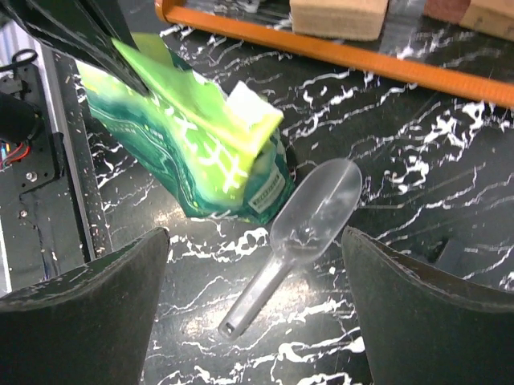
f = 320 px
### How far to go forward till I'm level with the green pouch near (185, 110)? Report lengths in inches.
3.0 in

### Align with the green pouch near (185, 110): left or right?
left

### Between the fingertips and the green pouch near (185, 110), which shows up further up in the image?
the green pouch near (185, 110)

